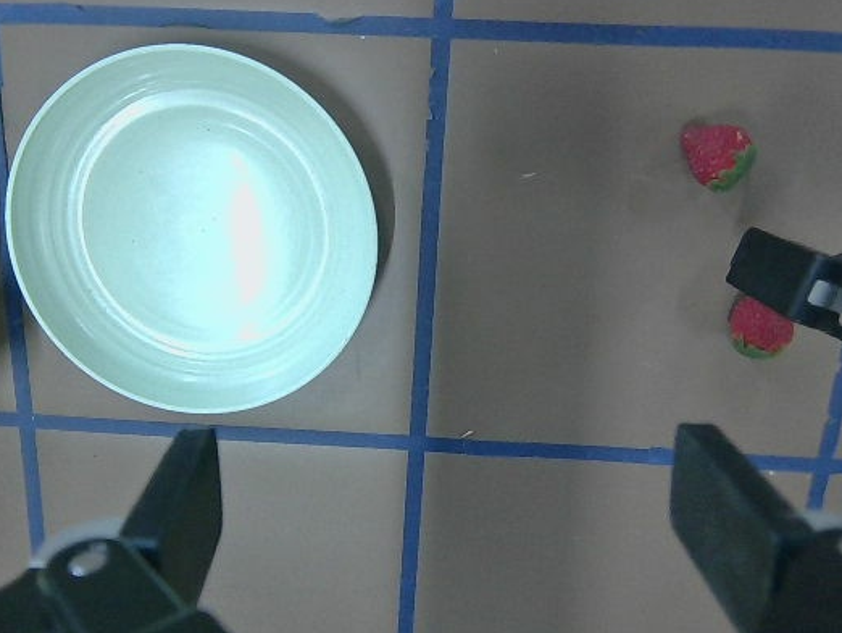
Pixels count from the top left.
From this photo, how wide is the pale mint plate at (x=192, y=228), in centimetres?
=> For the pale mint plate at (x=192, y=228), the width is 19.2 cm.
